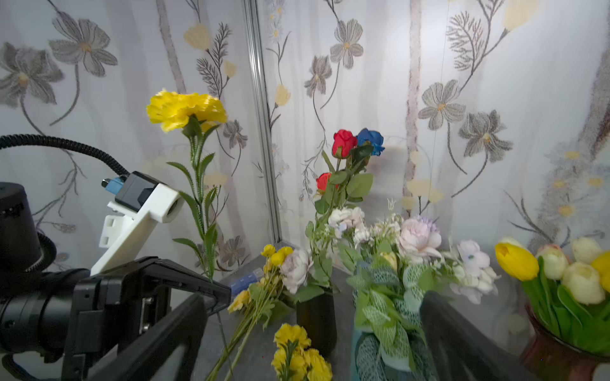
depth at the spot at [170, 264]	225 millimetres
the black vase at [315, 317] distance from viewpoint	453 millimetres
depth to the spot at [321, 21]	616 millimetres
